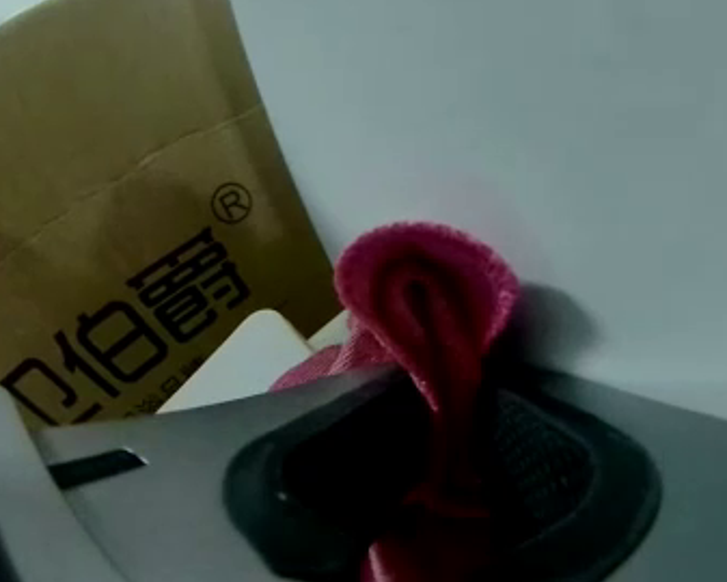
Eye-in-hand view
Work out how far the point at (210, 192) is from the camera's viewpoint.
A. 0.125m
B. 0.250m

B.

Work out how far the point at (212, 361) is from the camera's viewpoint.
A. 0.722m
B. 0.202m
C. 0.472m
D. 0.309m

B.

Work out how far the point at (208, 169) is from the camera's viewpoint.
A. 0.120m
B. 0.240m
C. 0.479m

B.

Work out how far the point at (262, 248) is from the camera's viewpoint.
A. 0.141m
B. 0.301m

B.

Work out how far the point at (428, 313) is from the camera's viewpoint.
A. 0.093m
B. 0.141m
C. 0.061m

A.

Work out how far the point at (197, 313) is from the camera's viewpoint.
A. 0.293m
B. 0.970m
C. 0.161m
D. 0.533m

A.

